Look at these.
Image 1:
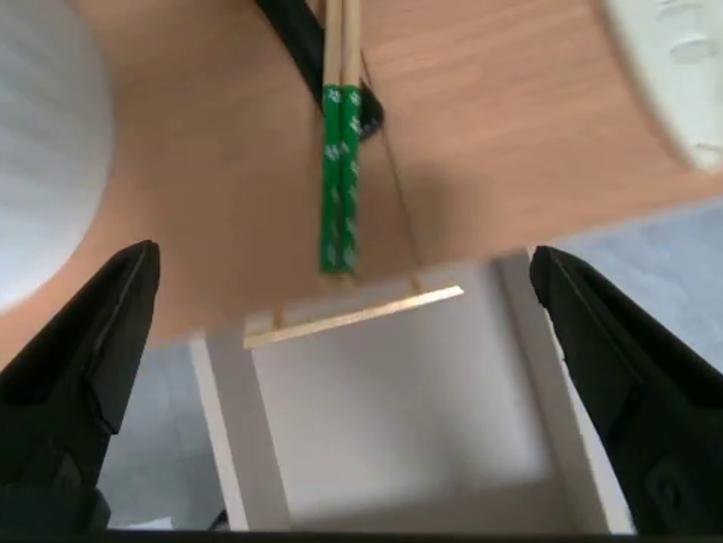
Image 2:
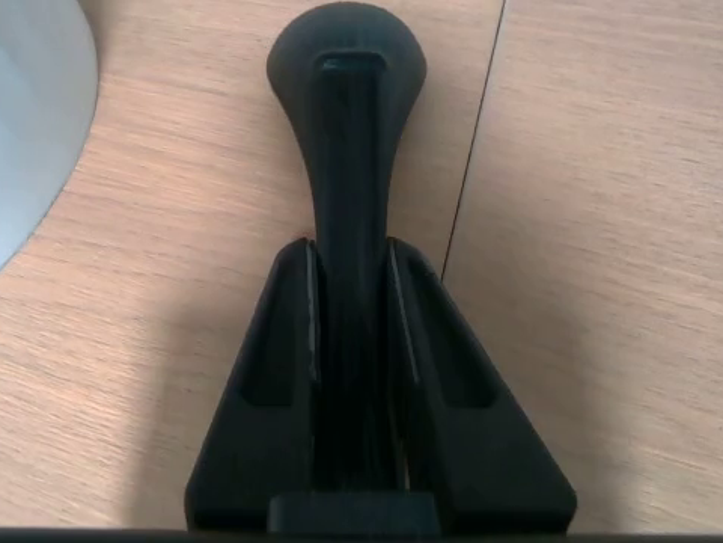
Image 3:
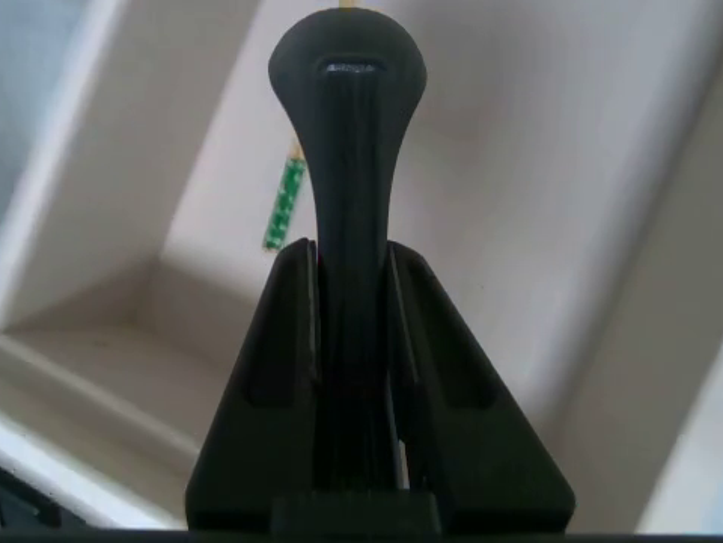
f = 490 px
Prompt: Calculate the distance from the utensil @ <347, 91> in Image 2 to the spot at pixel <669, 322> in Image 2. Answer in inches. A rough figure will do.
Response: It's about 4 in.

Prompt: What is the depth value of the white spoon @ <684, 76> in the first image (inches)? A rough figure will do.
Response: Close to 8 in.

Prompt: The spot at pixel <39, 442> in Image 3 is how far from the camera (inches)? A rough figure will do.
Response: About 8 in from the camera.

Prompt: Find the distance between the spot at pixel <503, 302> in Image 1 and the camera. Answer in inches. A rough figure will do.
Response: It's roughly 24 in from the lens.

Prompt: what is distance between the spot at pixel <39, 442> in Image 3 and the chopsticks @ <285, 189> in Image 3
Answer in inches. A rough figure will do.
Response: Roughly 9 in in a straight line.

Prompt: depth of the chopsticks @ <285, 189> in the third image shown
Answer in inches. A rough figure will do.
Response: The depth is 15 in.

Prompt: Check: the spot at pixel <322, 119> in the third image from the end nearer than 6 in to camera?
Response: no

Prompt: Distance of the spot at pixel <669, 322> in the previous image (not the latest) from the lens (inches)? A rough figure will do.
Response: About 5 in from the camera.

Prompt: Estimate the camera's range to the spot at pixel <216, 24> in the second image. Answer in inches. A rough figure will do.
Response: The spot at pixel <216, 24> in the second image sits about 7 in away.

